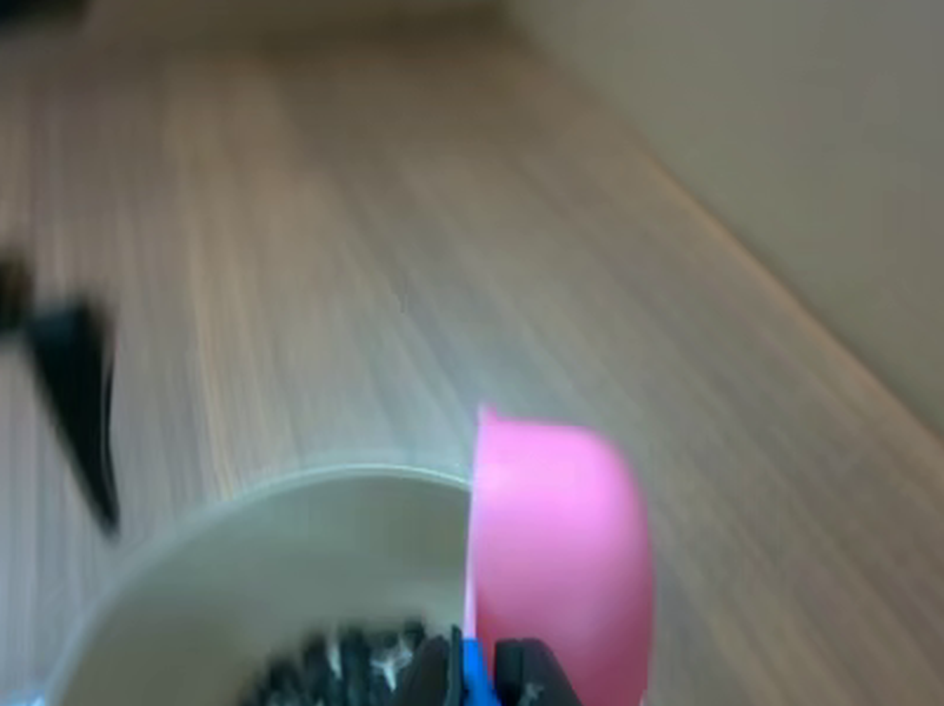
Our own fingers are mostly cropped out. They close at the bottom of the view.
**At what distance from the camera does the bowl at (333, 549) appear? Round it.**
11 inches.

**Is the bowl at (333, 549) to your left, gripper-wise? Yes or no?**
Yes.

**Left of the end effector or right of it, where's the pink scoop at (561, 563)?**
Right.

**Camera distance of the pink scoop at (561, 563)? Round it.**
5 inches.

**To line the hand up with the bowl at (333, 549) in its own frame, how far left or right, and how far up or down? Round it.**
Left 2 inches, then down 4 inches.

